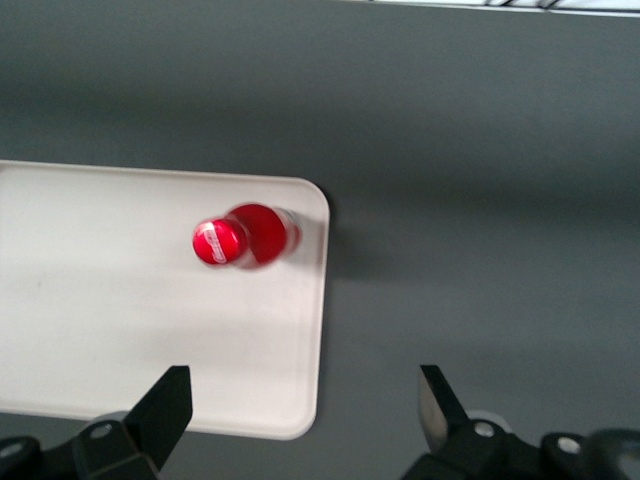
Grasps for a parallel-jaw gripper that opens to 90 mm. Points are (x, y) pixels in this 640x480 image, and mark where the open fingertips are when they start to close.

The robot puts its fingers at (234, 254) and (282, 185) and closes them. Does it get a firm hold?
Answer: No

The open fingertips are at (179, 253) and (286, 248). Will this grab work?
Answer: Yes

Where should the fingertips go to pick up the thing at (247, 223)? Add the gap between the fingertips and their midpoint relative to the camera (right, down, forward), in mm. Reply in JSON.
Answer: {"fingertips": [[237, 200], [248, 278]], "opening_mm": 54, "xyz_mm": [-56, -1, 264]}

